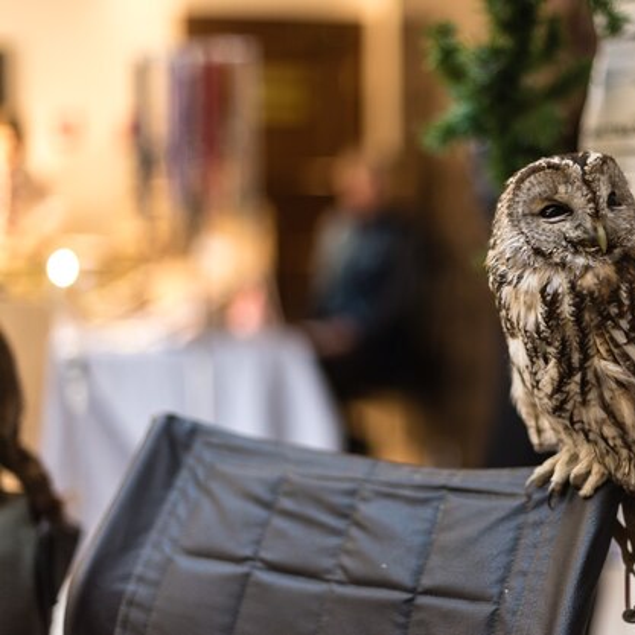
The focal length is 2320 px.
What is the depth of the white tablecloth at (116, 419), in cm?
286.5
